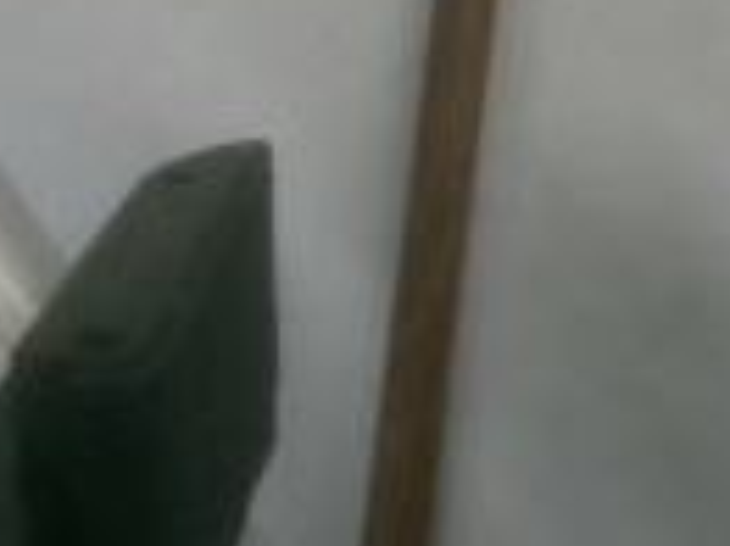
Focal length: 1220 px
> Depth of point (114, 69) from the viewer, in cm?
13.4cm
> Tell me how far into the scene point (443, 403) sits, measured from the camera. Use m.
0.133m
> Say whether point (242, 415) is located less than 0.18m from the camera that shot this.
yes
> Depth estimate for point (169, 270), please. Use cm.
7.9cm
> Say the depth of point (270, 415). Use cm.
10.0cm
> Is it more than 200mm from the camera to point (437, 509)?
no
